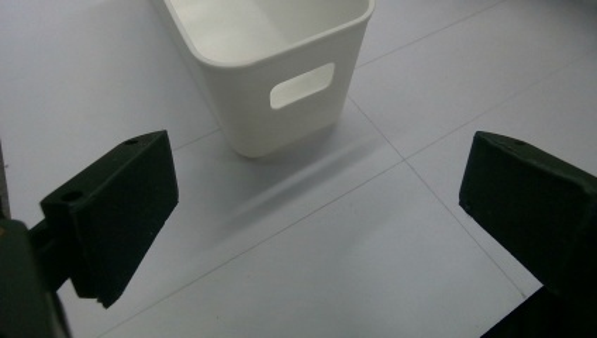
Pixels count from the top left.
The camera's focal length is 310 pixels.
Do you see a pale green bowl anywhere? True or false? false
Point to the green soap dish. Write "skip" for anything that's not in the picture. skip
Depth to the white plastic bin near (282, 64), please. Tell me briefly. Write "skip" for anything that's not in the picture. Close to 14.6 centimeters.
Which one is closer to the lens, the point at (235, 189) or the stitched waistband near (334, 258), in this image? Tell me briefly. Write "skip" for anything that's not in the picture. skip
